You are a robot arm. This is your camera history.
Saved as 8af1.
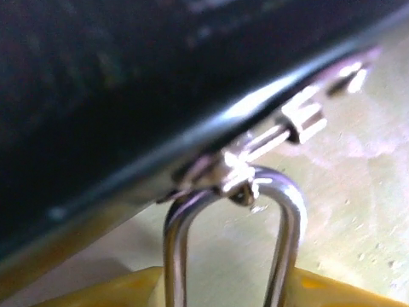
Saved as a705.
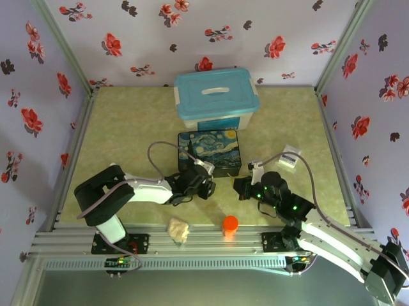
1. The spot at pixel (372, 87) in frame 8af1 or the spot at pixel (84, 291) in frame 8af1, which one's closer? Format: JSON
{"value": "spot at pixel (84, 291) in frame 8af1"}
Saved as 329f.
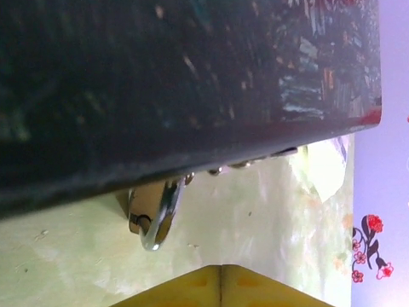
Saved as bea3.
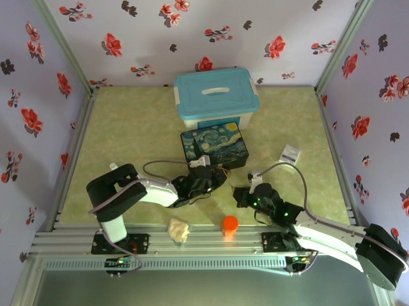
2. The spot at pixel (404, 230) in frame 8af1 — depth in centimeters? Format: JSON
{"value_cm": 12}
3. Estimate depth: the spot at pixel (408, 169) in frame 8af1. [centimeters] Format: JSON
{"value_cm": 12}
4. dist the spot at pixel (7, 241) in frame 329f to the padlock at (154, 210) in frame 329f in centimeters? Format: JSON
{"value_cm": 5}
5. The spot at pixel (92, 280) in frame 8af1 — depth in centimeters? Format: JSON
{"value_cm": 9}
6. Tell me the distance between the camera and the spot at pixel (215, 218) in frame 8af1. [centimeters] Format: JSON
{"value_cm": 10}
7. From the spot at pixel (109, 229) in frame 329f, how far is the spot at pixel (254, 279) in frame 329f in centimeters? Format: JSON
{"value_cm": 7}
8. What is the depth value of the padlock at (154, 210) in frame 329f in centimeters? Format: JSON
{"value_cm": 12}
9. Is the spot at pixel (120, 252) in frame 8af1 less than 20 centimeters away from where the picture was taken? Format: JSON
{"value": true}
